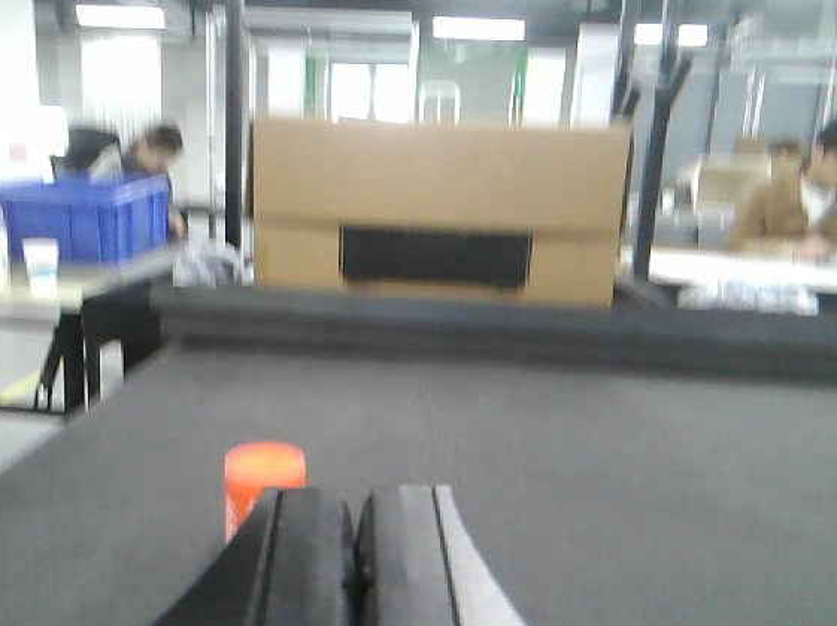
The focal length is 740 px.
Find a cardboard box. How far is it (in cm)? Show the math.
Pixel: (530, 194)
Edge pixels: (437, 295), (442, 128)
Span in the image = sqrt((442 - 437)^2 + (295 - 128)^2) = 167 px
True span: about 20.9 cm
Distance from the camera = focal length * true span / span in the image = 740 * 20.9 / 167 = 92.6 cm
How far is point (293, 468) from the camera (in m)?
0.42
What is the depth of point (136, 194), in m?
1.74
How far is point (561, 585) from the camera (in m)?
0.45
